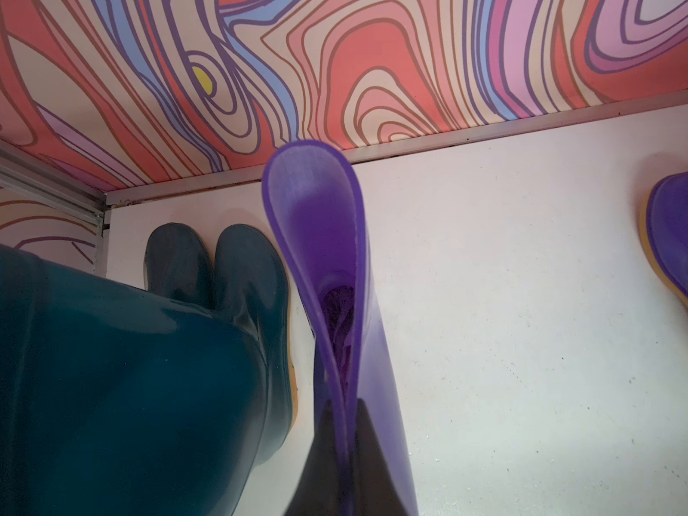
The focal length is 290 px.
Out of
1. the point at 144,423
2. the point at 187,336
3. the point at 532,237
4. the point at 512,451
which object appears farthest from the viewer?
the point at 532,237

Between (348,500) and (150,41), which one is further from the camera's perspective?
(150,41)

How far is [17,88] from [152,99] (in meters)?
0.12

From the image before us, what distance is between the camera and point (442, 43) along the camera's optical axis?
0.30m

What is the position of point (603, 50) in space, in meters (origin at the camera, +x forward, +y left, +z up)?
(0.334, -0.302, 0.227)

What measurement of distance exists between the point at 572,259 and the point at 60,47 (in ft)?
1.85

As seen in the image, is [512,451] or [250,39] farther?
[512,451]

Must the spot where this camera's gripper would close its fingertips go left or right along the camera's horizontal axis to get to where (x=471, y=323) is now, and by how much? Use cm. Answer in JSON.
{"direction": "right", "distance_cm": 15.1}

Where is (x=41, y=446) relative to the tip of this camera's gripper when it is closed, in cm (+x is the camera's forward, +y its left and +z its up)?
(1.0, 11.0, -1.5)

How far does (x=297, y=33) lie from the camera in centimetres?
27.2

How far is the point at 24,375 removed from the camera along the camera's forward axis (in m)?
0.11

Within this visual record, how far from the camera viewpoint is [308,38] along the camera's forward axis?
10.93 inches

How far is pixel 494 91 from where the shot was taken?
0.37 metres

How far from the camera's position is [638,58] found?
0.35 meters

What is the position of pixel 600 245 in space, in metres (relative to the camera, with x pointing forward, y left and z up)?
(0.351, -0.311, 0.014)

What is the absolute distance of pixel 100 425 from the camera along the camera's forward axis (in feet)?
0.41

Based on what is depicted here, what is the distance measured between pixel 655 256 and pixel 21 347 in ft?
1.72

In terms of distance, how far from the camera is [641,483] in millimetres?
295

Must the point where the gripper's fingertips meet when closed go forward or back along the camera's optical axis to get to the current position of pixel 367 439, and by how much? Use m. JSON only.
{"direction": "back", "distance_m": 0.020}

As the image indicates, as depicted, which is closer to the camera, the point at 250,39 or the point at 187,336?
the point at 187,336

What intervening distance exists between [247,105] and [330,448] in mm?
357

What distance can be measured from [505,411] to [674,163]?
0.36 metres

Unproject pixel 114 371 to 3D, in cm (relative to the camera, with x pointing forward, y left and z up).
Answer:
(13.8, 11.0, -5.1)

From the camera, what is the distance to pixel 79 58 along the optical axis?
263 millimetres

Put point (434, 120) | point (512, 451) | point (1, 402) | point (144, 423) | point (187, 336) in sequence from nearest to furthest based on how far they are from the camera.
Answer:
point (1, 402) → point (144, 423) → point (187, 336) → point (512, 451) → point (434, 120)

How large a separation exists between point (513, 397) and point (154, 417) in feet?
1.11

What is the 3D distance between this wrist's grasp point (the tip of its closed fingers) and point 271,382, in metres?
0.21
